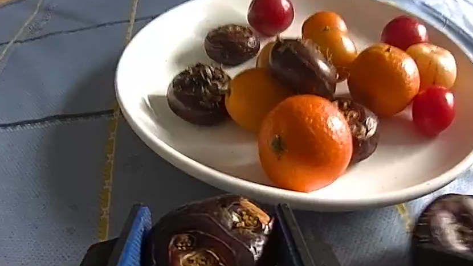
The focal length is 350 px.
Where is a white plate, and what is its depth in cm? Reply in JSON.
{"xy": [408, 167], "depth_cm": 17.0}
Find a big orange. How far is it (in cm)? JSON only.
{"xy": [304, 136], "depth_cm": 13.9}
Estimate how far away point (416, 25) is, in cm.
22.5
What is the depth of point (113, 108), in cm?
25.1
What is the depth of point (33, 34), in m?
0.377
